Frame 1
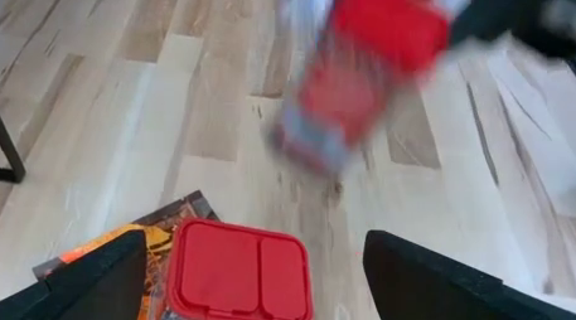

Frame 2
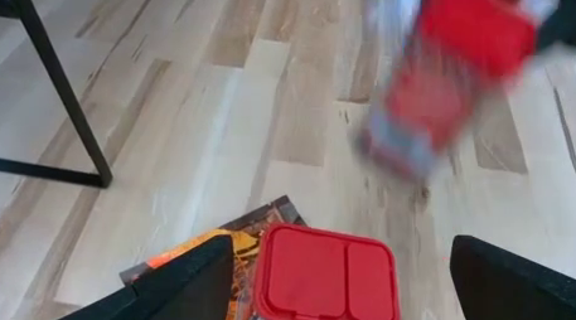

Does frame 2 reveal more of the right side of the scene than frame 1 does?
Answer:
no
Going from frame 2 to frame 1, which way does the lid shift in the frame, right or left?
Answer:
left
